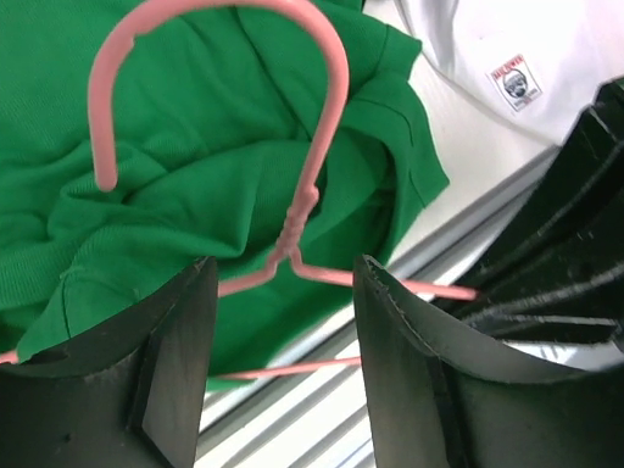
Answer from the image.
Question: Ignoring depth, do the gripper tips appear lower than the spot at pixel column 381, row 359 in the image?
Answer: No.

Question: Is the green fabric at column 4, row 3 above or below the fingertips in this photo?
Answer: In the photo, the green fabric at column 4, row 3 is above the fingertips.

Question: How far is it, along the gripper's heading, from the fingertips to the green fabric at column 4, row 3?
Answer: The forward offset of the green fabric from the gripper's fingertips along the gripper's axis is 114 millimeters.

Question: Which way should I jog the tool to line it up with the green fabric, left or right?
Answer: To line up with the green fabric, the gripper must shift left.

